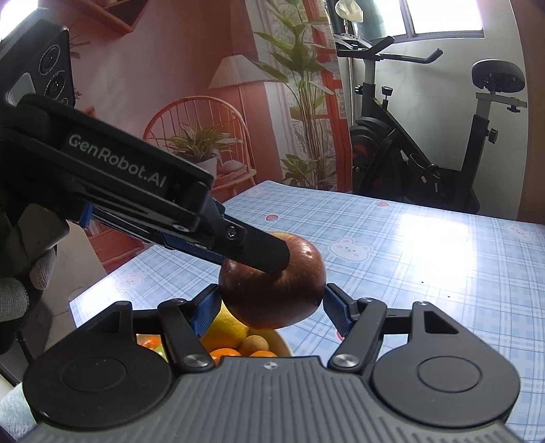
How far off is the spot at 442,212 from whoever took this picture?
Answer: 39.1 cm
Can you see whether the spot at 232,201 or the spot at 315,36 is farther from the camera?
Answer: The spot at 315,36
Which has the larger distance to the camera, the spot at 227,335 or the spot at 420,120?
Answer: The spot at 420,120
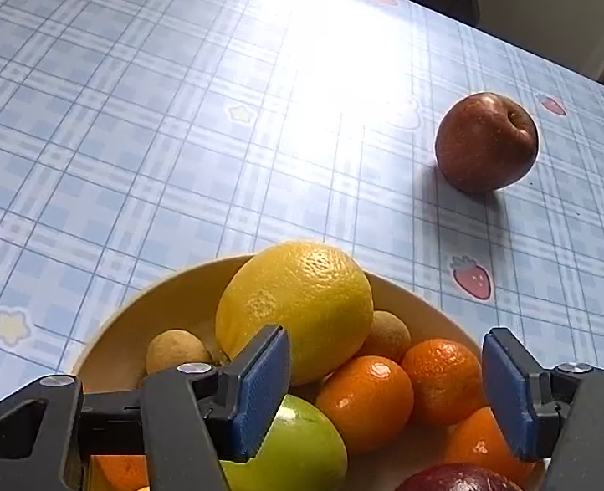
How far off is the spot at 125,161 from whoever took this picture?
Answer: 31.3 cm
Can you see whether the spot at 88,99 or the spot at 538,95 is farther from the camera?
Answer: The spot at 538,95
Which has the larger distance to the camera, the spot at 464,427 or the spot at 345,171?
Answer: The spot at 345,171
